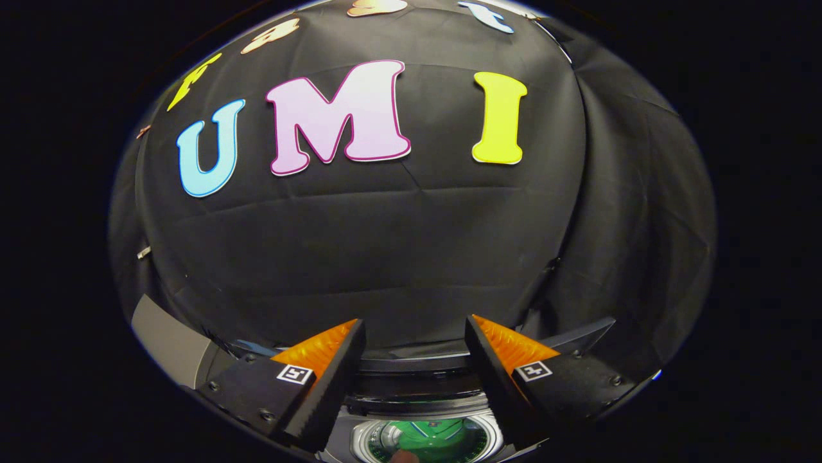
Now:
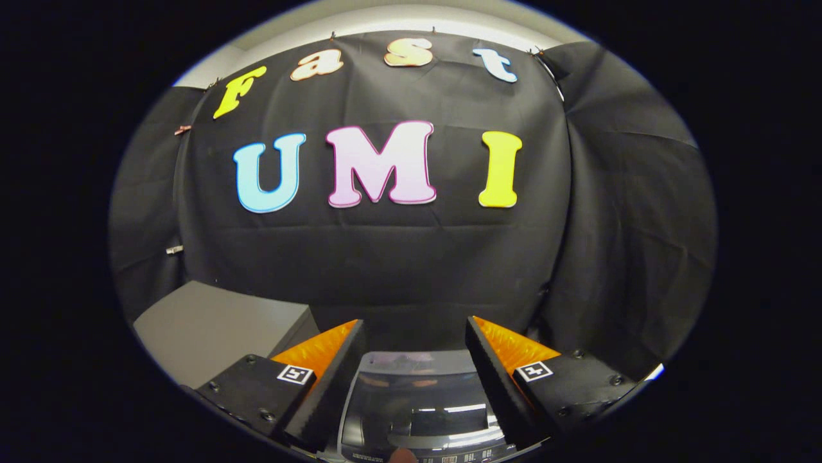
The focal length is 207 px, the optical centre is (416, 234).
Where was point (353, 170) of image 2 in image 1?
[297, 127]
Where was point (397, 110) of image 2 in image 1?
[356, 53]
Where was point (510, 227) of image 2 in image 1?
[515, 190]
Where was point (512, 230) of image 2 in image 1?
[517, 194]
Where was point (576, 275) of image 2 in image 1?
[589, 254]
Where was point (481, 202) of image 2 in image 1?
[476, 156]
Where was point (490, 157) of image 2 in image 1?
[486, 100]
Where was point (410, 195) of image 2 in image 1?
[375, 150]
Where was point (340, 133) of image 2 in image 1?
[282, 88]
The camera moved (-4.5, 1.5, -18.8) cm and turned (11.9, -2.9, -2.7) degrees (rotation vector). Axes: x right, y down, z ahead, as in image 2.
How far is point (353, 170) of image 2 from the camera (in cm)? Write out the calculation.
Same point in image 1: (297, 127)
Lens distortion: too large to triangulate
Estimated depth ≈ 63.7 cm
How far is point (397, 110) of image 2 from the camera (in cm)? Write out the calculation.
Same point in image 1: (356, 53)
Lens distortion: too large to triangulate
Estimated depth ≈ 58.6 cm
